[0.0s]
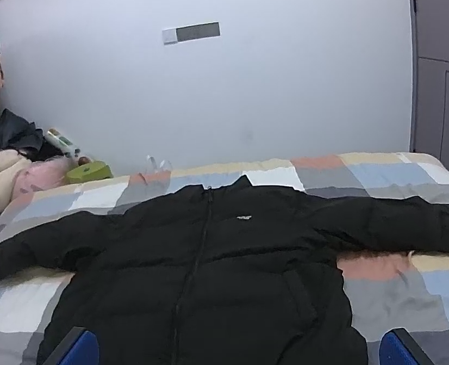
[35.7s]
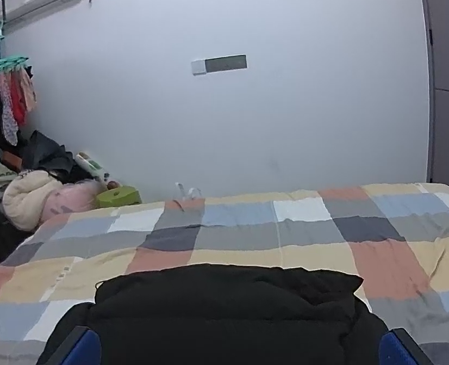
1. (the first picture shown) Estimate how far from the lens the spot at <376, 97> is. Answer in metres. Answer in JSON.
{"value_m": 2.02}
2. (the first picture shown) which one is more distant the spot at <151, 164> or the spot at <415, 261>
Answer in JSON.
{"value": "spot at <151, 164>"}
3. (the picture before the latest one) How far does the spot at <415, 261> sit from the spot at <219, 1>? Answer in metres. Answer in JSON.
{"value_m": 1.84}
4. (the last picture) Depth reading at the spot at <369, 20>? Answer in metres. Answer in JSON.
{"value_m": 1.83}
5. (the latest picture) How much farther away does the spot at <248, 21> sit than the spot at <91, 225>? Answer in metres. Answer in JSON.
{"value_m": 0.70}
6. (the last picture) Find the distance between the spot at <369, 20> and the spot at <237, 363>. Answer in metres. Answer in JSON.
{"value_m": 2.14}
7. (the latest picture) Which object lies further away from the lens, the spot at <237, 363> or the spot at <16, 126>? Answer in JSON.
{"value": "spot at <16, 126>"}
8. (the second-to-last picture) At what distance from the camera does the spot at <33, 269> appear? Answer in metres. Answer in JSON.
{"value_m": 0.77}
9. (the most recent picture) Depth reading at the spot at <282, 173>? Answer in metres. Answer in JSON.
{"value_m": 2.19}
